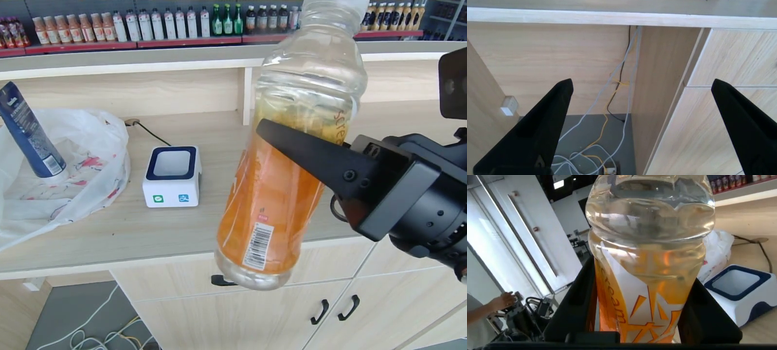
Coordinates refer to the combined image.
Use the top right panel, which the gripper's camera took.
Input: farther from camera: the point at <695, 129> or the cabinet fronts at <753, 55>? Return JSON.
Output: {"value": "point at <695, 129>"}
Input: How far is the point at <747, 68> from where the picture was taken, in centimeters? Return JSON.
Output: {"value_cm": 34.6}
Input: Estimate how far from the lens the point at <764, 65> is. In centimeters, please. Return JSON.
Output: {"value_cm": 34.3}
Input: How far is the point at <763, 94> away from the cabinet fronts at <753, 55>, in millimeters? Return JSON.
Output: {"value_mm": 172}
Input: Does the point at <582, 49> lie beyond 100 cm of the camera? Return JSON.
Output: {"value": false}
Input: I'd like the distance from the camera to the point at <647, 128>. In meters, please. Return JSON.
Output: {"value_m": 0.684}
